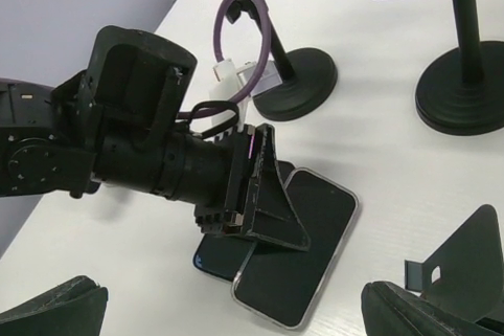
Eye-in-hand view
How far past the fingertips, in the pointing direction, is the dark phone at (222,252), in inches? Roughly is fine. Leave out the unit.
9
Check: the dark phone at (222,252) lies to the left of the end effector? Return a boolean.
true
